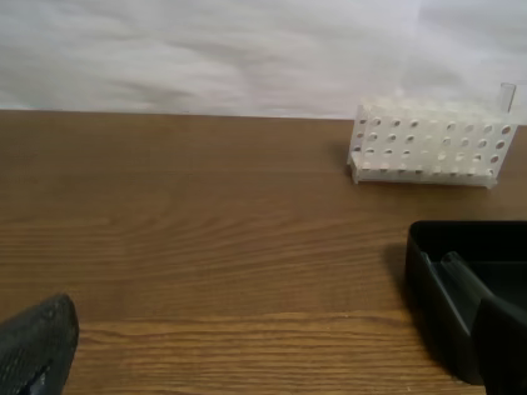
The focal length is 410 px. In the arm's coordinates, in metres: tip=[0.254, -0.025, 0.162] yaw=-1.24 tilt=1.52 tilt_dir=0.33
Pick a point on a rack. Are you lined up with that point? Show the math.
Rack: pixel (431, 143)
Spot straight below the gripper: below the picture
Offset right in the picture ≈ 0.184 m
Offset up in the picture ≈ 0.372 m
Picture right, in the arm's axes = (cos(yaw), sin(yaw)) = (cos(-1.24), sin(-1.24)) = (0.325, -0.946)
Picture up, in the arm's axes = (-sin(yaw), cos(yaw)) = (0.946, 0.325)
Move = offset right · picture right + offset up · picture up = 0.184 · (0.325, -0.946) + 0.372 · (0.946, 0.325) = (0.412, -0.053) m
New position = tip + move = (0.254, -0.025) + (0.412, -0.053) = (0.666, -0.078) m
Length of the move = √(0.412² + (-0.053)²) = 0.415 m
Lined up (within 0.02 m)? 0.415 ≥ 0.02, so no
